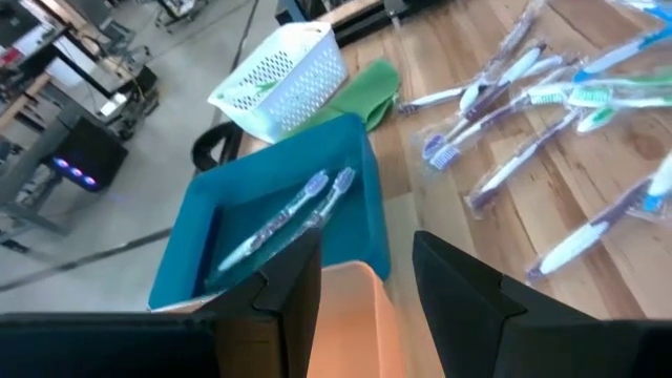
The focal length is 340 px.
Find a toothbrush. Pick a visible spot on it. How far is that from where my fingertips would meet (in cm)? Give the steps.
Where the fingertips would meet: at (369, 251), depth ≈ 11.0 cm
Toothbrush: at (316, 184), depth ≈ 41.7 cm
Forward = object depth - fingertip depth = 41.7 - 11.0 = 30.7 cm
Right of the fingertips ≈ -3.7 cm
Down from the fingertips ≈ -2.9 cm
Total distance = sqrt(forward^2 + right^2 + down^2) = sqrt(30.7^2 + (-3.7)^2 + (-2.9)^2) = 31.1 cm
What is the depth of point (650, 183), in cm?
25.5
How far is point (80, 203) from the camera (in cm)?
333.0
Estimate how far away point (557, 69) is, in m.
0.359
